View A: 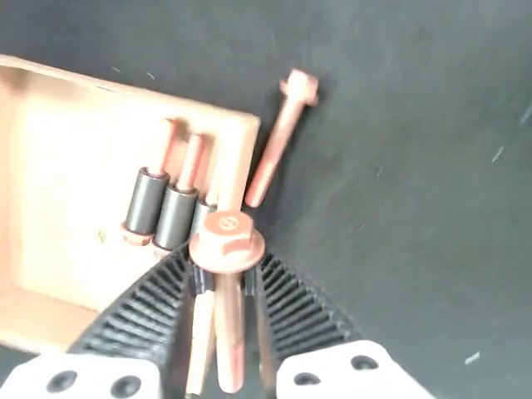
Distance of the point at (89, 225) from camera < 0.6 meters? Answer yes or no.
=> yes
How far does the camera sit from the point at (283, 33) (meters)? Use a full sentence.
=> The distance from the camera to the point at (283, 33) is 0.18 meters.
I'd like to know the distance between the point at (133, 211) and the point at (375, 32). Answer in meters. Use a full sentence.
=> Going straight from the point at (133, 211) to the point at (375, 32) covers 0.15 meters.
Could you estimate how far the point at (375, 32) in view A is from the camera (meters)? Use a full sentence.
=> Seen from the camera, the point at (375, 32) in view A lies at a depth of 0.18 meters.
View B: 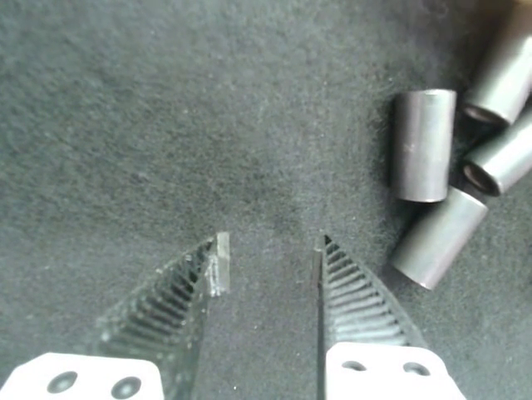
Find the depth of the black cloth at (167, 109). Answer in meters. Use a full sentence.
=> The picture puts the black cloth at (167, 109) at a depth of 0.11 meters.
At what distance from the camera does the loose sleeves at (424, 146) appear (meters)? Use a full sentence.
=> The loose sleeves at (424, 146) appear at a camera distance of 0.11 meters.
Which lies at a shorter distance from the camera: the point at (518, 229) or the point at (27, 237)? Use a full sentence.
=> Of the point at (518, 229) and the point at (27, 237), the camera is closer to the point at (27, 237).
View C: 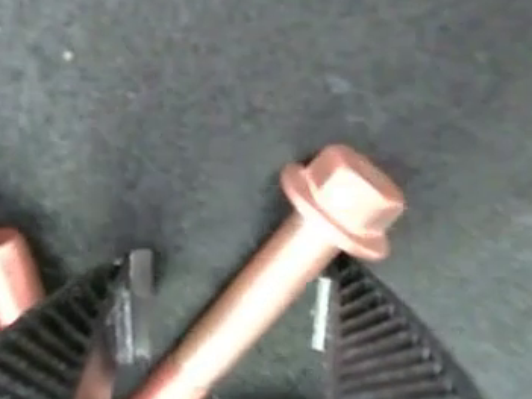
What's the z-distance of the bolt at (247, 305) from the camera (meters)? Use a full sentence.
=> The camera's distance to the bolt at (247, 305) comes out to 0.13 meters.
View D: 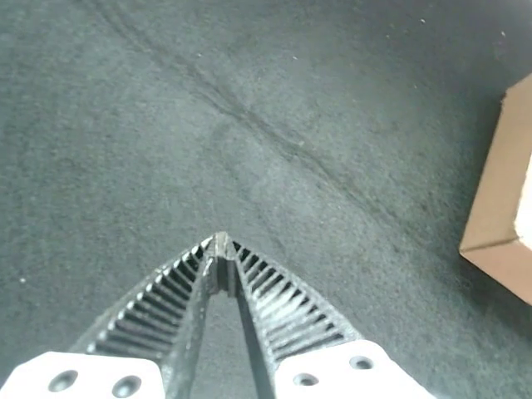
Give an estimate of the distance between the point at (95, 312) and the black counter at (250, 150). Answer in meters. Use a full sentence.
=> Between the point at (95, 312) and the black counter at (250, 150), the distance is 0.10 meters.
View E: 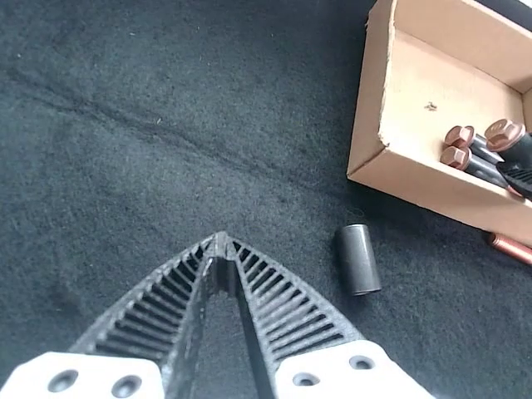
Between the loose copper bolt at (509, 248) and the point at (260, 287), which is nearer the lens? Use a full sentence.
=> Comparing the point at (260, 287) and the loose copper bolt at (509, 248), the smaller distance from the camera belongs to the point at (260, 287).
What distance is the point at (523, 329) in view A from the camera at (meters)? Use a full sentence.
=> The distance from the camera to the point at (523, 329) in view A is 0.19 meters.
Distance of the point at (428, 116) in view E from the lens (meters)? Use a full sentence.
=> The range from the camera to the point at (428, 116) in view E is 0.25 meters.
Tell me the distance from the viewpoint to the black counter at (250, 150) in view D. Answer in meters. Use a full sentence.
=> The black counter at (250, 150) in view D has a depth from the camera of 0.19 meters.
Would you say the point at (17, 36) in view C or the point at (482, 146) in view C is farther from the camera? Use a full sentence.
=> Checking the point at (17, 36) in view C against the point at (482, 146) in view C, the farther from the camera turns out to be the point at (482, 146) in view C.
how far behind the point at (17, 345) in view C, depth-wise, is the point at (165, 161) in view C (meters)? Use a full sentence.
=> Relative to the point at (17, 345) in view C, the point at (165, 161) in view C is further back by 0.03 meters.
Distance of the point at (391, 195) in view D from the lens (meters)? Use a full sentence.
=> From the lens, the point at (391, 195) in view D is about 0.21 meters away.
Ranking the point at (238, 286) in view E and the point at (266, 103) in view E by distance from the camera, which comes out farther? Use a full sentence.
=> Comparing how far the point at (238, 286) in view E and the point at (266, 103) in view E are from the camera, the farther is the point at (266, 103) in view E.
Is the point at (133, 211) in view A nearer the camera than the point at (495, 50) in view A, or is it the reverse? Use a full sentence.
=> Between the point at (133, 211) in view A and the point at (495, 50) in view A, the one that comes first in depth is the point at (495, 50) in view A.
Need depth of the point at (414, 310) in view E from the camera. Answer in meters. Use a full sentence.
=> The range from the camera to the point at (414, 310) in view E is 0.19 meters.
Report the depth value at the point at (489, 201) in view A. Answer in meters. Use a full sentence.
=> The distance between the lens and the point at (489, 201) in view A is 0.18 meters.
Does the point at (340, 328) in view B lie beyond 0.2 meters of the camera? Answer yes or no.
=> no
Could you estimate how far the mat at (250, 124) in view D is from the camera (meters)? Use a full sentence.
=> The mat at (250, 124) in view D is at a depth of 0.19 meters.
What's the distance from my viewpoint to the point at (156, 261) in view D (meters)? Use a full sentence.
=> The picture puts the point at (156, 261) in view D at a depth of 0.15 meters.
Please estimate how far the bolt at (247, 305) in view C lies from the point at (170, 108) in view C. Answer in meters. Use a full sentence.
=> Taking depth into account, the bolt at (247, 305) in view C and the point at (170, 108) in view C are 0.04 meters apart.
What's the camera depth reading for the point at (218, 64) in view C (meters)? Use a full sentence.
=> From the look of it, the point at (218, 64) in view C is 0.11 meters from the camera.
